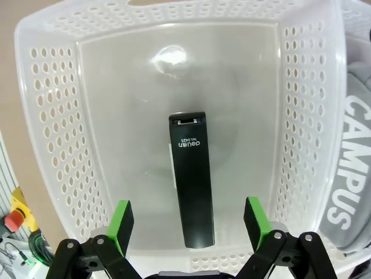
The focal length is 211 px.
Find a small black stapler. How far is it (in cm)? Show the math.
Position in the image: (192, 176)
Endpoints: (175, 182), (210, 179)
Size in the image = √((210 − 175)² + (182 − 179)²) = 35 px
Real size ≈ 2.8 cm
Distance from the camera = focal length × real size / size in the image = 211 × 2.8 / 35 = 16.9 cm
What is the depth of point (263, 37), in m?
0.16
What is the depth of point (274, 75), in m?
0.18
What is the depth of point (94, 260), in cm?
8.5
